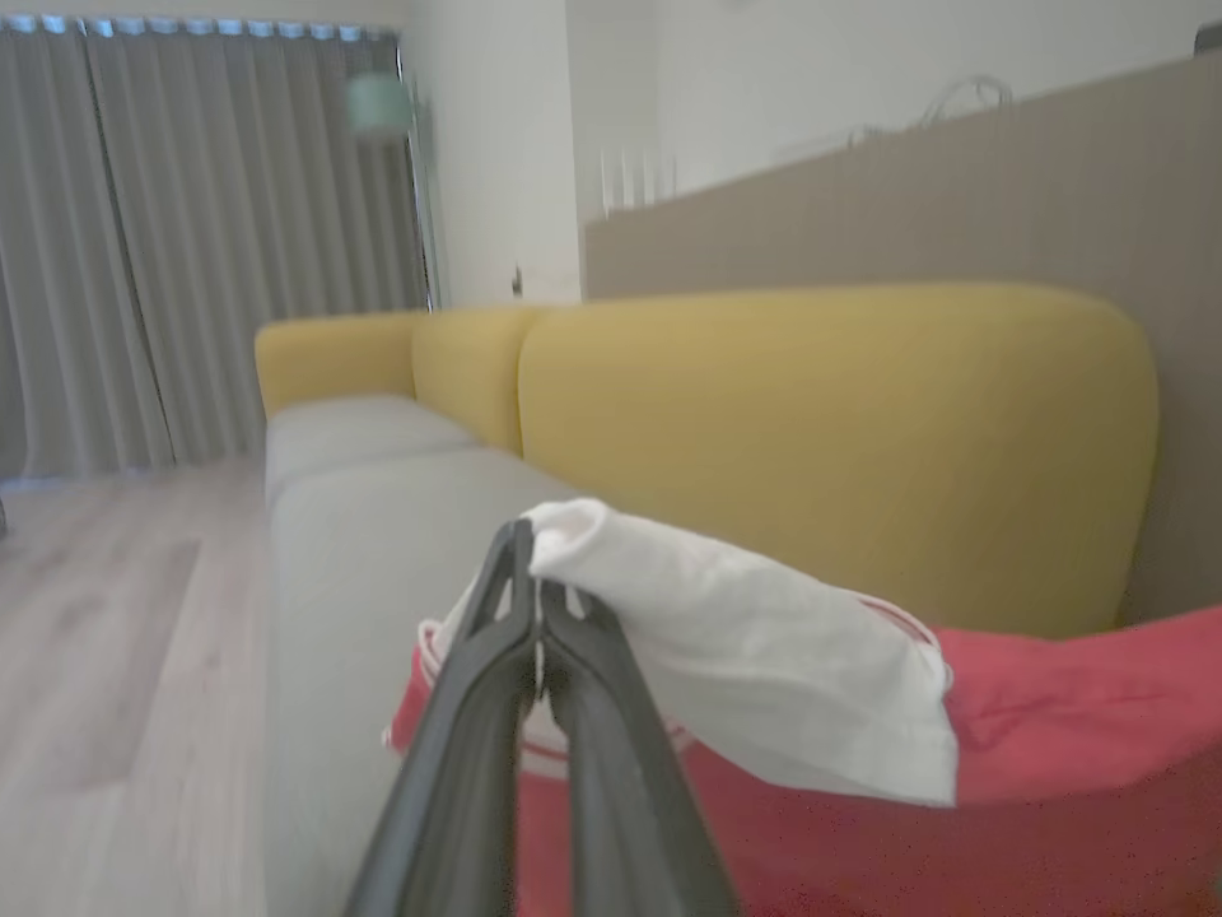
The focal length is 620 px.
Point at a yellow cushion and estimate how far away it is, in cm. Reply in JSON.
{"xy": [892, 431], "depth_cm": 58.2}
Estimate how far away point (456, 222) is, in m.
2.763
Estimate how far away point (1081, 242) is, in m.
0.659
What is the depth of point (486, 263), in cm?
248.9
